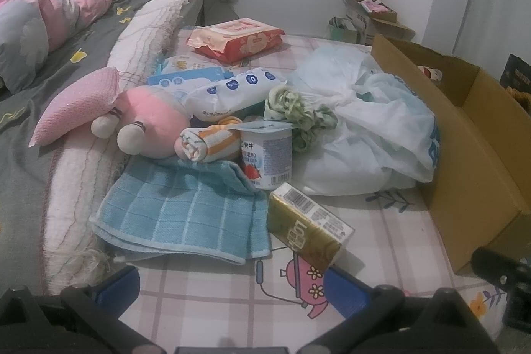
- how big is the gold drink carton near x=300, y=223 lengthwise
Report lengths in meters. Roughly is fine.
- My estimate is 0.07 meters.
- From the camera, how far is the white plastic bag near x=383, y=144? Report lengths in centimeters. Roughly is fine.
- I'd estimate 26 centimeters.
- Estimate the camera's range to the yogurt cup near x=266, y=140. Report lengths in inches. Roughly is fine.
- Looks like 10 inches.
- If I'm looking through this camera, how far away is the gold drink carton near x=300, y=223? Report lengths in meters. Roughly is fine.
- Depth: 0.22 meters.
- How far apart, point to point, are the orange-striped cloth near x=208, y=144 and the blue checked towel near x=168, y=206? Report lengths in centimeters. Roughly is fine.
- 7 centimeters or so.
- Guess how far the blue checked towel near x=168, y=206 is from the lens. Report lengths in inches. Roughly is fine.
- Estimated at 10 inches.
